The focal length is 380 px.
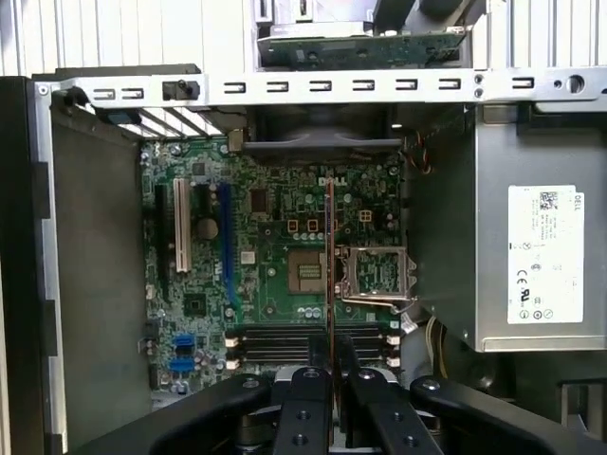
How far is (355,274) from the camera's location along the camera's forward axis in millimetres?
346

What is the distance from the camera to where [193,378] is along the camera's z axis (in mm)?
364

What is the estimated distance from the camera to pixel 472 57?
1.156 ft

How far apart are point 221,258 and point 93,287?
0.364 ft

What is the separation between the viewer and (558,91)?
0.623 feet

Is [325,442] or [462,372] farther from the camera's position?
[462,372]

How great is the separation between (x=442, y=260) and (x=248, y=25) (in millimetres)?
277

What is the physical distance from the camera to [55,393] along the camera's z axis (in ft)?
0.692

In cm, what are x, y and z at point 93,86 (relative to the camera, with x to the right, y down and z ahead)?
(-11.0, -7.5, 19.3)

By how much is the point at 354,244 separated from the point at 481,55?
216 millimetres

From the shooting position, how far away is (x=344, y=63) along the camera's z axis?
1.051ft

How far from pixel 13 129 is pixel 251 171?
188 mm

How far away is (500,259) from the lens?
0.210 m

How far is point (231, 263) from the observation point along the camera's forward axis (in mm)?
355

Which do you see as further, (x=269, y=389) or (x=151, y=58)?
(x=151, y=58)

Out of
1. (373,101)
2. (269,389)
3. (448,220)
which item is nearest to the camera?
(269,389)

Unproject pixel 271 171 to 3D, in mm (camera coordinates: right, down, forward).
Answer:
(-30, -56, 350)

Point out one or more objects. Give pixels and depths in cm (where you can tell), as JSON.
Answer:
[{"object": "ram", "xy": [329, 257]}, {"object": "motherboard", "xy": [285, 303], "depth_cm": 35.8}]
